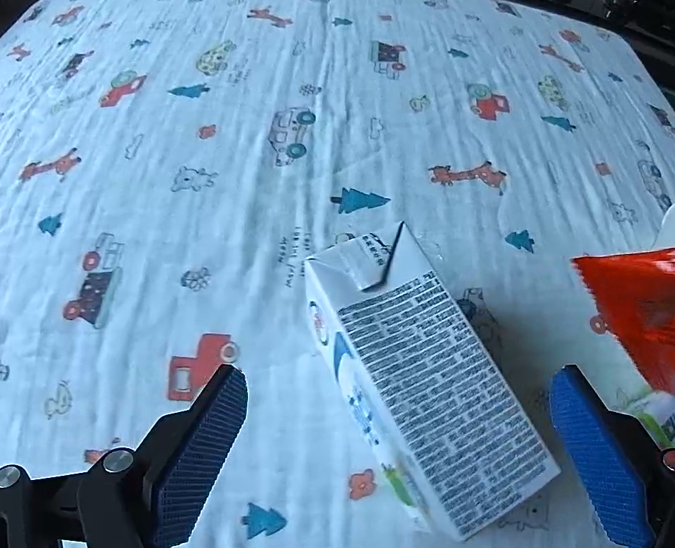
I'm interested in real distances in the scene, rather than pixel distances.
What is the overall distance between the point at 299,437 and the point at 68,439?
0.373 feet

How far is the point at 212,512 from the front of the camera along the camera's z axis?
6.31 inches

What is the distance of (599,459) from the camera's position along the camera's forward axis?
0.245ft

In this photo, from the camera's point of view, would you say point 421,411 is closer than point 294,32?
Yes

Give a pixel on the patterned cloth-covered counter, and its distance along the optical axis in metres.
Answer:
[125,136], 0.263 metres

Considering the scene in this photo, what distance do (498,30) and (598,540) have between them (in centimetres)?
43.4

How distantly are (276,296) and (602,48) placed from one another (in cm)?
45.7

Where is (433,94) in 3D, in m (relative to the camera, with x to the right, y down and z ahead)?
(0.069, -0.133, 0.298)

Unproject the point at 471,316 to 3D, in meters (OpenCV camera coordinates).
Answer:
(0.066, 0.021, 0.211)

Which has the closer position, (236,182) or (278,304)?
(278,304)

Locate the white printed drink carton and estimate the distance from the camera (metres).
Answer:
(430, 397), 0.126 metres

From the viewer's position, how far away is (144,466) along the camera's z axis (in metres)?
0.076

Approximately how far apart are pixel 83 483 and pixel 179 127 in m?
0.248

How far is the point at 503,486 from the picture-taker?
0.368 ft

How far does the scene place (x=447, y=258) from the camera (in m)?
0.228

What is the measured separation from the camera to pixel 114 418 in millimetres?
177

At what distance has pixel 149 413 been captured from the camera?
0.588 feet

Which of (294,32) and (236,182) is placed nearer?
(236,182)

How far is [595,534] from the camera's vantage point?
0.155 m
